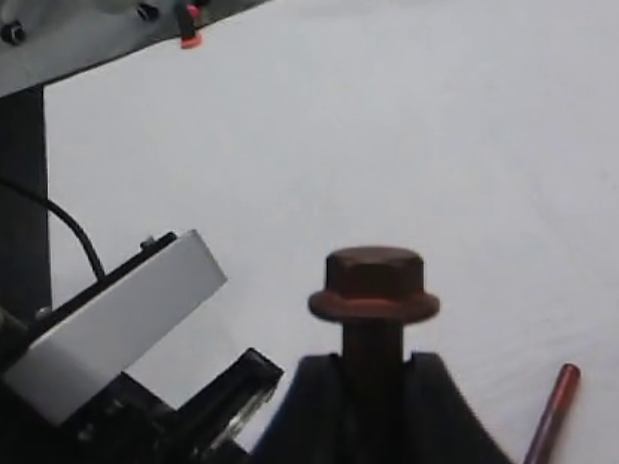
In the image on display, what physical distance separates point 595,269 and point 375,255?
32.2 centimetres

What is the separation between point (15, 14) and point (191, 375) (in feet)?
6.489

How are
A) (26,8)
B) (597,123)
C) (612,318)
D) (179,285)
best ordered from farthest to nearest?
(26,8), (597,123), (612,318), (179,285)

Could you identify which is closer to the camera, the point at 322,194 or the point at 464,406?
the point at 464,406

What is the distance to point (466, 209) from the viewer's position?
0.440 metres

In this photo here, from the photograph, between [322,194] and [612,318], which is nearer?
[612,318]

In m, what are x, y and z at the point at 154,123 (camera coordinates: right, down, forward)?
(-0.120, -0.085, 0.574)

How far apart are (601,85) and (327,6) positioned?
0.245 m

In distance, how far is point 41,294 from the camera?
0.492 m

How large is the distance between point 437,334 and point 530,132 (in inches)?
6.17

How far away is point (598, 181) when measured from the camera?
1.392 ft

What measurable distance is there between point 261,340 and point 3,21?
1.973 m

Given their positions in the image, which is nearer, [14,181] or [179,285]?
[179,285]

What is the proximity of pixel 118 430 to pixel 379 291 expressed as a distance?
6.09 inches

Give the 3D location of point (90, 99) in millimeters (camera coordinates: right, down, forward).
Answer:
(-180, -110, 615)

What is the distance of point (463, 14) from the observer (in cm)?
55.4

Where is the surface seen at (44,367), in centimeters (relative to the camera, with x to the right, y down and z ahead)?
(-7.3, 3.7, 21.4)

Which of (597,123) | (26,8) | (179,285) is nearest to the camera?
(179,285)

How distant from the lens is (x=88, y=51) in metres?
1.970

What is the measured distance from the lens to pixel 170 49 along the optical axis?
0.629 meters

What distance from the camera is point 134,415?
0.234 m

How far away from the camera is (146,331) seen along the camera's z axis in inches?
9.08

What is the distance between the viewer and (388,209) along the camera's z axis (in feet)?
1.499
